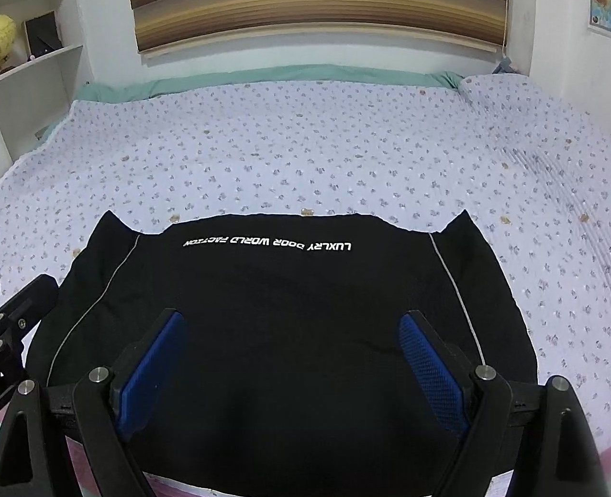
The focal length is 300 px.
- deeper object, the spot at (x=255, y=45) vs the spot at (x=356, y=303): The spot at (x=255, y=45).
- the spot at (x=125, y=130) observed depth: 733 mm.
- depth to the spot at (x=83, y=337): 219 mm.
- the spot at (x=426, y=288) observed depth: 268 mm.
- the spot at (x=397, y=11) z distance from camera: 702 mm.
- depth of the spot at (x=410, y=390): 195 mm.
